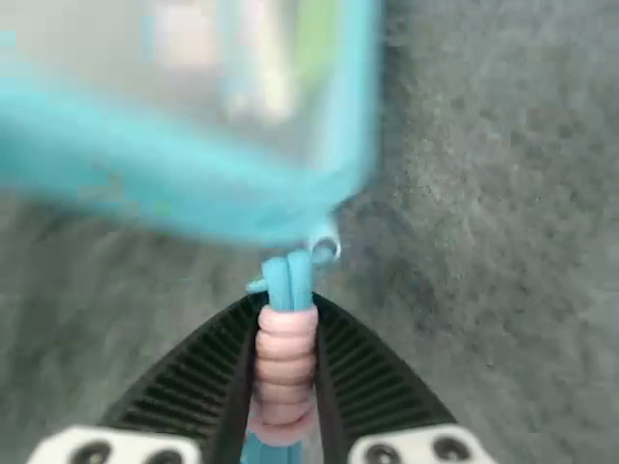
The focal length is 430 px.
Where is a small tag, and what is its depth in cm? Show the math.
Pixel: (186, 45)
Endpoints: (156, 34), (215, 34)
Span in pixels = 215 - 156 = 59 px
Actual span ≈ 2.4 cm
Distance from the camera = focal length × actual span / span in pixels = 430 × 2.4 / 59 = 17.5 cm
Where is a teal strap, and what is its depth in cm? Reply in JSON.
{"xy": [288, 277], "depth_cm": 12.0}
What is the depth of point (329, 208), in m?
0.19
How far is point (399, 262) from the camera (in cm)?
19.2
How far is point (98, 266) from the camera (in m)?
0.18
